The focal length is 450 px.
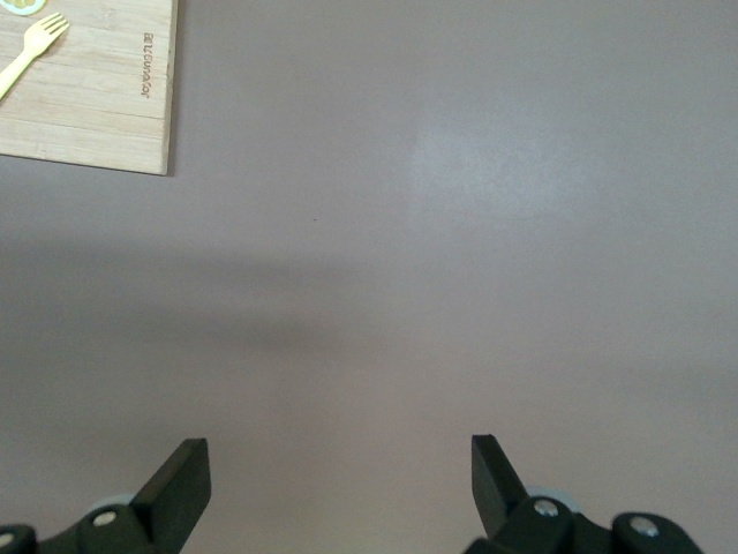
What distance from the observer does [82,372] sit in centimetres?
57.9

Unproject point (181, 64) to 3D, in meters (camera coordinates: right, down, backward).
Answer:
(-0.223, -0.252, -0.519)

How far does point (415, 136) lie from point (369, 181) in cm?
7.6

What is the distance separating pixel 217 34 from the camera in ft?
1.684

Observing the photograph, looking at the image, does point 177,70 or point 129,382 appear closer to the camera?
point 177,70

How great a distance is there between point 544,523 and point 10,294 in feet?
2.236

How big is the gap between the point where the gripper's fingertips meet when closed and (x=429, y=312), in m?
0.409

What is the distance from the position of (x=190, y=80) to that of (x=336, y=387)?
41.4cm

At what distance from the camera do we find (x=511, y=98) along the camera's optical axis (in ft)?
1.712

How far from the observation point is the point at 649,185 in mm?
536

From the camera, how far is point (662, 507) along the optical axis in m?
0.604

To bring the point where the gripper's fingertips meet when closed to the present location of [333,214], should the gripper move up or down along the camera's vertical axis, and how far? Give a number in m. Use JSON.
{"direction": "up", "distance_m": 0.139}

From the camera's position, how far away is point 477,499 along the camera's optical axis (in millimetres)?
145

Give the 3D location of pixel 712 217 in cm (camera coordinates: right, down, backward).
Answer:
(41.7, -7.5, -54.1)

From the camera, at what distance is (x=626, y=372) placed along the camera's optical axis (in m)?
0.574

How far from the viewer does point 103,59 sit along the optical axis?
0.502 meters

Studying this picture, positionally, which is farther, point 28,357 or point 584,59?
point 28,357

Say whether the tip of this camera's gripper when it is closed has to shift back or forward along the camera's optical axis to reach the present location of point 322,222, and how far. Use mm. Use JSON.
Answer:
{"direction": "forward", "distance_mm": 383}

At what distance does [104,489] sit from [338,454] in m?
0.327

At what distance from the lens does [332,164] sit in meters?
0.536

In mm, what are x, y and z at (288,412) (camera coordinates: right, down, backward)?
(-109, 176, -586)

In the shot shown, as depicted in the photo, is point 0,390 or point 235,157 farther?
point 0,390

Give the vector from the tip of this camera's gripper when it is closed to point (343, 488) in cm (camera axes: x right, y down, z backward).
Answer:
(-2.8, 22.5, -44.0)

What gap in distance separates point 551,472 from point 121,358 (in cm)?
59.0

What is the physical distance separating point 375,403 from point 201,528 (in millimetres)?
305
